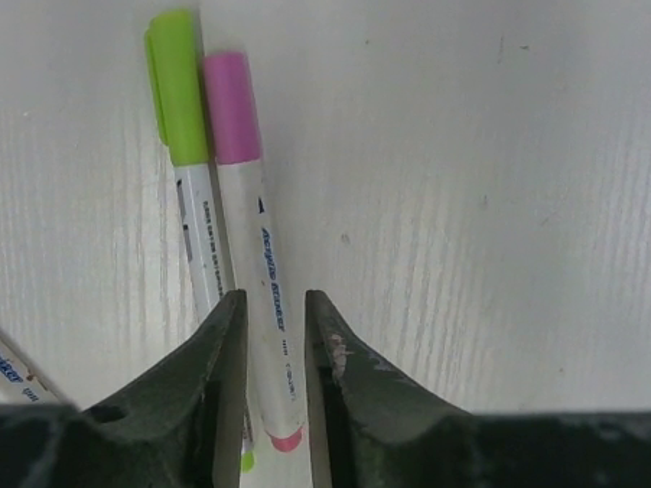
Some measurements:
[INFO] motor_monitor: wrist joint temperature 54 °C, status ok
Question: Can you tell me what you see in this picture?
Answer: Two white-barrelled markers, one with a green cap and one with a pink cap, lie side by side on a pale surface near my dark gripper fingers, with part of another white object at the left edge.

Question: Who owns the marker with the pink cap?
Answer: Can't tell from the photo.

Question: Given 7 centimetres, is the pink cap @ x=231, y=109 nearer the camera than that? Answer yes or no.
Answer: No

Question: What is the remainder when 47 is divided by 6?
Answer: 5

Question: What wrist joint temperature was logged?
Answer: 54 °C

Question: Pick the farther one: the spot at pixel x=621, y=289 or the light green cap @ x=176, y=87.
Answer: The spot at pixel x=621, y=289

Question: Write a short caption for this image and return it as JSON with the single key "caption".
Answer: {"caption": "Gripper fingers over capped markers on a pale surface"}

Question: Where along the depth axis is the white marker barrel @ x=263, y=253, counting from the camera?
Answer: Roughly 16.9 centimetres

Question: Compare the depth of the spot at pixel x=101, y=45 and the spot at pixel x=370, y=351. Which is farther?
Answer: The spot at pixel x=101, y=45

